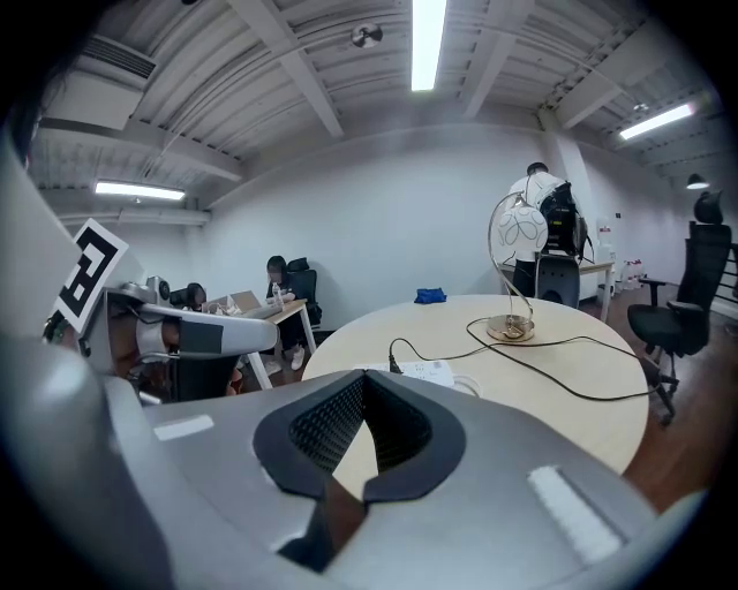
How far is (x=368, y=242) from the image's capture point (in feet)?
6.526

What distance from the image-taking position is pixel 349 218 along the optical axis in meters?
1.967

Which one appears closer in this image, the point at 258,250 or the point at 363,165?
the point at 363,165

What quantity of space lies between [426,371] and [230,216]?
3.303m

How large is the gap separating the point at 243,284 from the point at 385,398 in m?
3.005

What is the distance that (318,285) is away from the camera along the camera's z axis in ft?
7.121

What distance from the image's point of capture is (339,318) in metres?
2.208

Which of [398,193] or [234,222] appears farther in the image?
[234,222]

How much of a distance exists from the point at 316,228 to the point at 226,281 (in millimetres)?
1868

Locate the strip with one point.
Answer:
[428,373]

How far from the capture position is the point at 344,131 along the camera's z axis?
172.2 cm

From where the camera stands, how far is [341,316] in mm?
2197

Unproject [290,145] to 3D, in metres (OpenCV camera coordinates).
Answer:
(-1.075, -1.969, 1.837)

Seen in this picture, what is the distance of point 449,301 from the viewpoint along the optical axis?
83.7cm

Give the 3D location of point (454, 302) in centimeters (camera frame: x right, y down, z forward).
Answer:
(42.1, 6.0, 80.2)

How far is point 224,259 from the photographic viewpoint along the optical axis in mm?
2362

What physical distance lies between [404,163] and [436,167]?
15.02 inches

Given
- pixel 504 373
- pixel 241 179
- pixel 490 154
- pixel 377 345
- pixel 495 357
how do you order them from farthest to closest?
pixel 241 179 → pixel 490 154 → pixel 377 345 → pixel 495 357 → pixel 504 373
